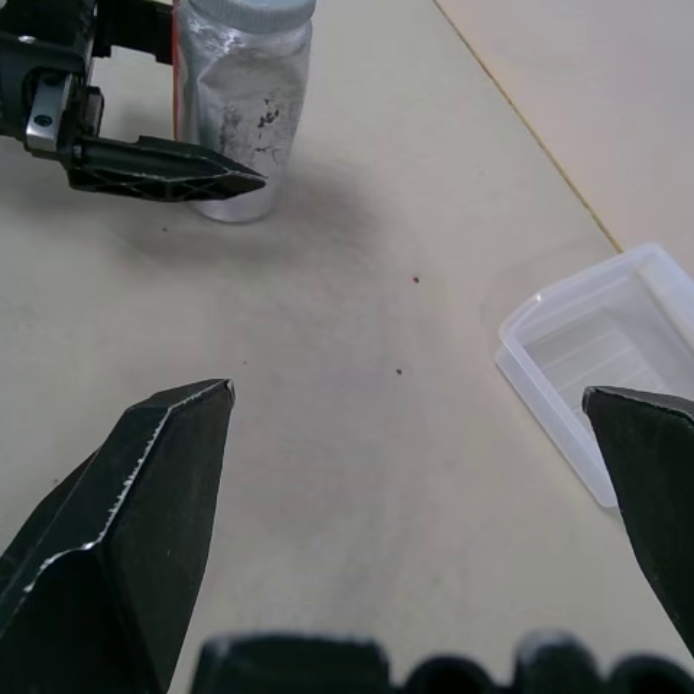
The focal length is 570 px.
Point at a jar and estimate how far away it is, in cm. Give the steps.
Pixel: (243, 101)
Endpoints: (175, 112), (301, 112)
Apparent span = 301 - 175 = 126 px
Actual span ≈ 5.1 cm
Depth = focal length × actual span / apparent span = 570 × 5.1 / 126 = 23.1 cm
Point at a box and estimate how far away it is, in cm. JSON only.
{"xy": [642, 370], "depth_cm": 29.1}
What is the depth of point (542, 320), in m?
0.27
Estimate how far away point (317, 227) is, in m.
0.29
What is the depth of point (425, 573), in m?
0.21
